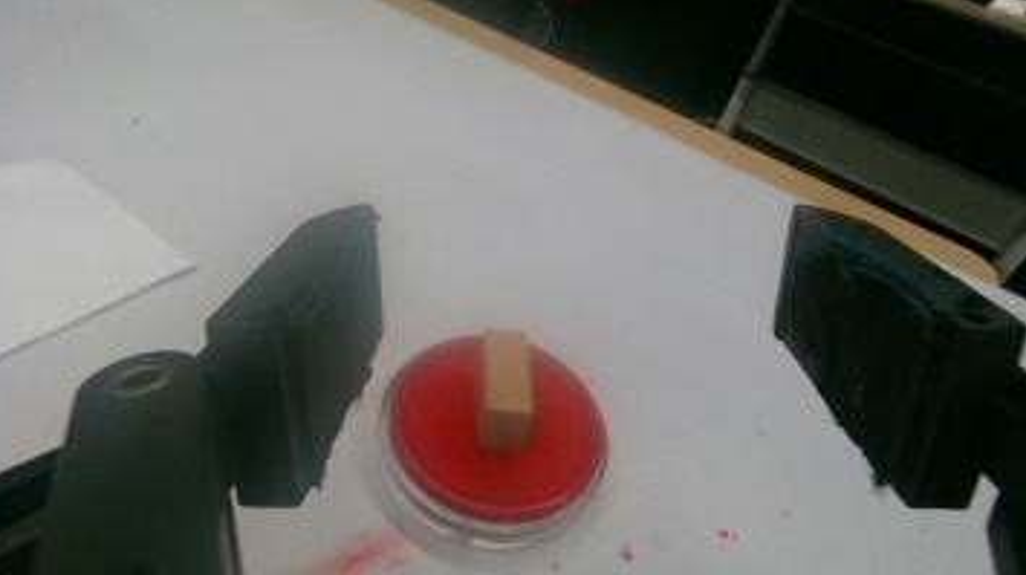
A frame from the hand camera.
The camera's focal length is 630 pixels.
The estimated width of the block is 1.7 cm.
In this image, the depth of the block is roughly 19.8 cm.
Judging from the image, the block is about 4.0 cm long.
